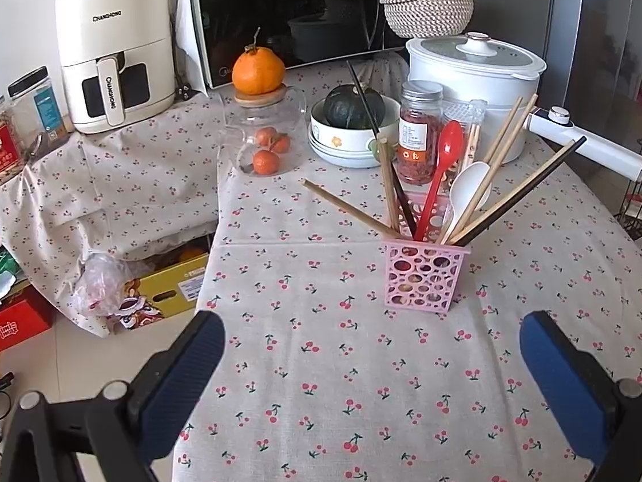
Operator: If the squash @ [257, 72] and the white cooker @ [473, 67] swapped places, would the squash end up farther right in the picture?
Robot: Yes.
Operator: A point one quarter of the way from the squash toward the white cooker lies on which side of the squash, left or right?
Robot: Right.
